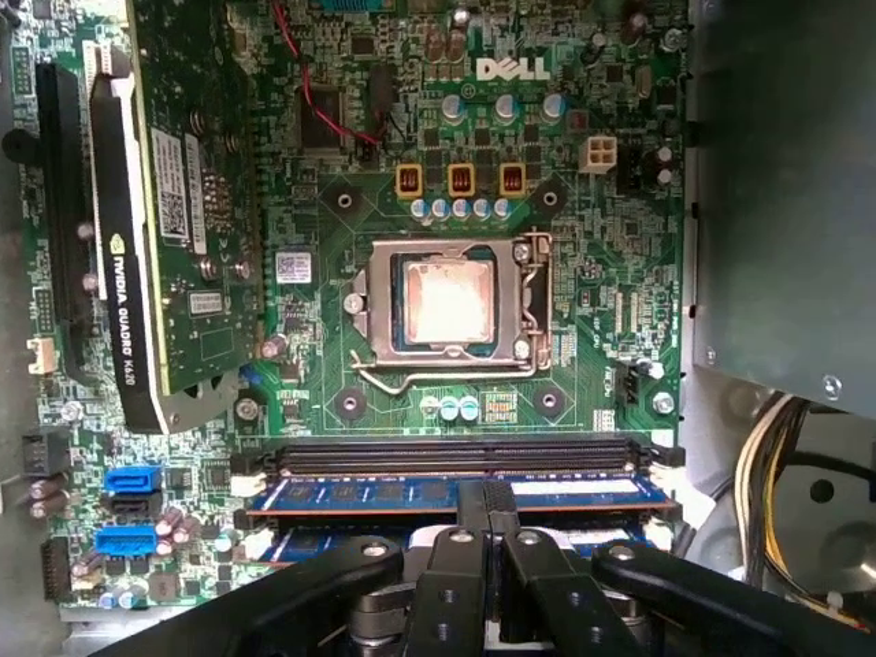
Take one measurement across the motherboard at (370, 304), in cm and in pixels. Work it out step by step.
Physical span ≈ 24.3 cm
Edge pixels: (32, 304), (679, 304)
Span in pixels = 679 - 32 = 647 px
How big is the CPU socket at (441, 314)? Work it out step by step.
Physical span ≈ 7.3 cm
Edge pixels: (353, 319), (549, 309)
Span in pixels = sqrt((549 - 353)^2 + (319 - 309)^2) = 196 px
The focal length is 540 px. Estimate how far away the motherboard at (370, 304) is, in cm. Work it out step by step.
Depth = focal length * physical span / span in pixels = 540 * 24.3 / 647 = 20.3 cm
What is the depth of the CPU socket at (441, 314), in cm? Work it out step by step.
Depth = focal length * physical span / span in pixels = 540 * 7.3 / 196 = 20.1 cm
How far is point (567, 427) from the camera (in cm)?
20.6
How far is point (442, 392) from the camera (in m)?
0.205
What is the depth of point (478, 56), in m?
0.194
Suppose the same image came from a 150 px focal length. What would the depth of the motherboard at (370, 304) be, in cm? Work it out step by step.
Depth = focal length * physical span / span in pixels = 150 * 24.3 / 647 = 5.6 cm
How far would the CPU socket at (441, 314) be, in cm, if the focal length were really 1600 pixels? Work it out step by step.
Depth = focal length * physical span / span in pixels = 1600 * 7.3 / 196 = 59.6 cm
